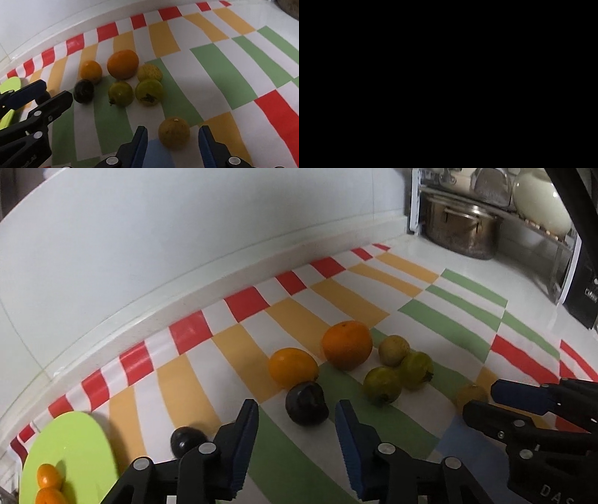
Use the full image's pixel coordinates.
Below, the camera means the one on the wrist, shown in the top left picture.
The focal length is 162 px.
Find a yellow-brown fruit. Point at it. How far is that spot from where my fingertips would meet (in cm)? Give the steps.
Where the fingertips would meet: at (174, 131), depth ≈ 12.9 cm
Yellow-brown fruit: at (174, 132), depth ≈ 12.9 cm
Forward = object depth - fingertip depth = 12.9 - 12.9 = 0.0 cm
Right of the fingertips ≈ 0.0 cm
Down from the fingertips ≈ 0.1 cm
Total distance = sqrt(forward^2 + right^2 + down^2) = sqrt(0.0^2 + 0.0^2 + 0.1^2) = 0.1 cm
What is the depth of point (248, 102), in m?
0.162
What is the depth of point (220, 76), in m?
0.191
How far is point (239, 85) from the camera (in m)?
0.178
